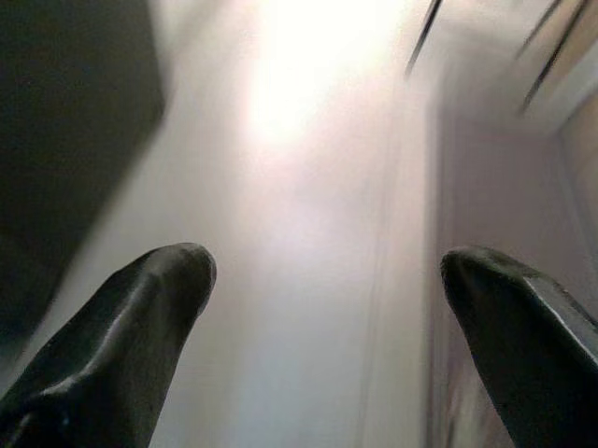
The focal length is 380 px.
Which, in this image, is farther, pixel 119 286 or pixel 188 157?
pixel 188 157

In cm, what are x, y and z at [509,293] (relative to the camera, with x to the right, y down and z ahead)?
(4.2, 1.5, 7.4)

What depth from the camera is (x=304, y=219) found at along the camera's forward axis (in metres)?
0.908

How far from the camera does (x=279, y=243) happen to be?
34.10 inches

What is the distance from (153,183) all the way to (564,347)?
93.0cm

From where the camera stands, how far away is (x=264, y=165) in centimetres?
97.6

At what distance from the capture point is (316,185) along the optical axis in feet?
3.178

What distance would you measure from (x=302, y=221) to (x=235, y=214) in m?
0.159

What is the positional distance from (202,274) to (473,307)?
0.067 meters

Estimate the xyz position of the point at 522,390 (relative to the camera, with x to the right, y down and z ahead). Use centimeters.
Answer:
(4.2, 3.2, 7.0)

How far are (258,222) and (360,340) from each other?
0.348 metres

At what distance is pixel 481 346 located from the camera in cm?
8.5

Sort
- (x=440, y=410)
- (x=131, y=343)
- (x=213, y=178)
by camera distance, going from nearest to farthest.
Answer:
(x=131, y=343) → (x=440, y=410) → (x=213, y=178)

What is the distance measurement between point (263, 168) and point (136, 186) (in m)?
0.308

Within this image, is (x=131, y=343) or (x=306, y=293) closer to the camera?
(x=131, y=343)

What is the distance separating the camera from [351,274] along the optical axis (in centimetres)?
85.8

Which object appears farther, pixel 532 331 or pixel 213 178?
pixel 213 178

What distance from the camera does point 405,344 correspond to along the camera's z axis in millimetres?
800

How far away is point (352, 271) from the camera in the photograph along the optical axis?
0.862 metres

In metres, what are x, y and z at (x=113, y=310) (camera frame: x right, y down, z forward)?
(-0.032, 0.016, 0.064)

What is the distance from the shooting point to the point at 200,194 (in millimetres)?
898

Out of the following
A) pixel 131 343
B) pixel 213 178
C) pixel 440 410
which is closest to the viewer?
pixel 131 343
